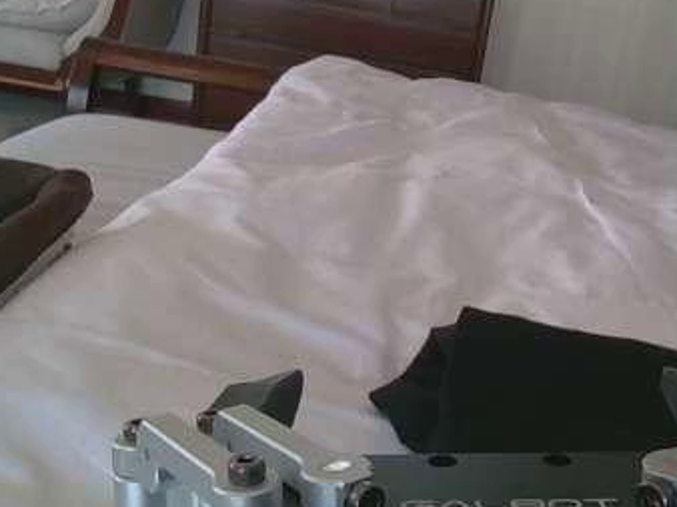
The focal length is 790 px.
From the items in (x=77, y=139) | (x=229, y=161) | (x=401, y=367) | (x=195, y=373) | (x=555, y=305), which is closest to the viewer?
(x=195, y=373)

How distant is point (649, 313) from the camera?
618 millimetres

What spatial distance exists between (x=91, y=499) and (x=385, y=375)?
0.659 feet

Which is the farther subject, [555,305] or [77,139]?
[77,139]

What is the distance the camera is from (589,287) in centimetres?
66.0

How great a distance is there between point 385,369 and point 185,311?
0.12 meters

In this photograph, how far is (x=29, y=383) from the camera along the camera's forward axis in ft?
1.26

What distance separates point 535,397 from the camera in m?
0.44

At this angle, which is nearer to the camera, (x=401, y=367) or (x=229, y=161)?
(x=401, y=367)

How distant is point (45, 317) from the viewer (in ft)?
1.44

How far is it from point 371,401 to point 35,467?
0.18 m

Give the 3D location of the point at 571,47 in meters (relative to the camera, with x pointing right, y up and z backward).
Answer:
(1.090, 0.967, -3.551)

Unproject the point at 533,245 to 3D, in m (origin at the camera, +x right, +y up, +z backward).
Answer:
(0.188, 0.008, -0.747)

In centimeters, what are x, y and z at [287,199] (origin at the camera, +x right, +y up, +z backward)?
(-4.4, 5.0, -72.7)

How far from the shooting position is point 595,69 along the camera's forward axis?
11.734 feet

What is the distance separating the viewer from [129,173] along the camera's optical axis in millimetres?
1369

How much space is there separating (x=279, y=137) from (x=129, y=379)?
0.60 metres

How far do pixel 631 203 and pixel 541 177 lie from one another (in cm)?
11.7

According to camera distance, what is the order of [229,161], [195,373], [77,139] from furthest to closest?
[77,139] → [229,161] → [195,373]

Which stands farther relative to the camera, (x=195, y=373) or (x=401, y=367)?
(x=401, y=367)

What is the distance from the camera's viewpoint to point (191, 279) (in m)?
0.52

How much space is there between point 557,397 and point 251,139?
59.3 cm

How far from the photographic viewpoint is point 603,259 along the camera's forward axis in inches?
28.61
